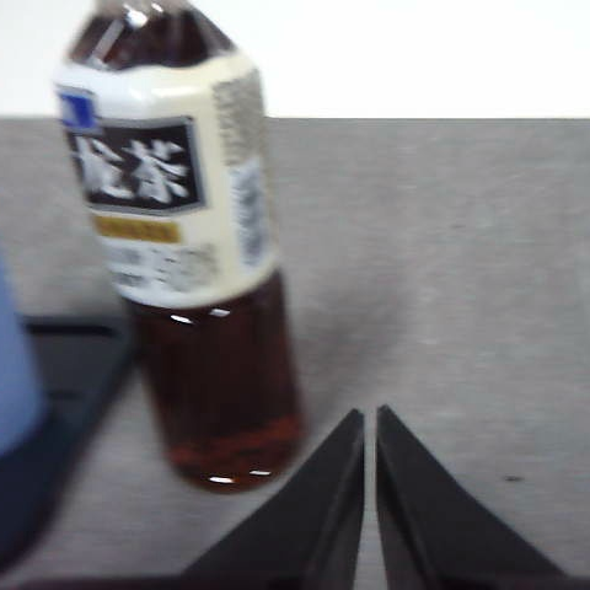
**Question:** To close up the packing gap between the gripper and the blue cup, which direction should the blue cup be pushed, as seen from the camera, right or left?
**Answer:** Right.

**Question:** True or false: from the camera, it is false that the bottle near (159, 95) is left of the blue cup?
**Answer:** True.

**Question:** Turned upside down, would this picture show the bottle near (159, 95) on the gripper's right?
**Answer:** Yes.

